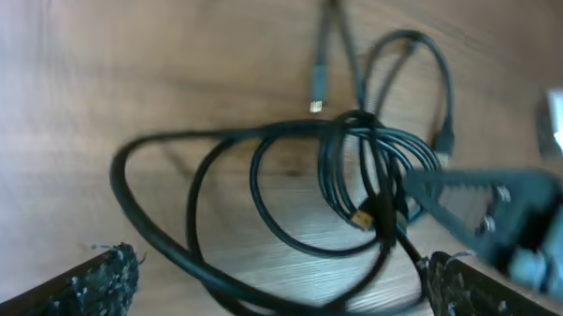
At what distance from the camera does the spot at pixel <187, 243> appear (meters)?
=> 0.206
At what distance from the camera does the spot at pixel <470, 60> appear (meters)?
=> 0.355
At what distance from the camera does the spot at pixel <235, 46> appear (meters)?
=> 0.204
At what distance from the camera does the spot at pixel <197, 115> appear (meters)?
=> 0.198
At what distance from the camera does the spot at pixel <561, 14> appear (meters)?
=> 0.469
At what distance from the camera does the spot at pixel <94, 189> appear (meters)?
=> 0.173
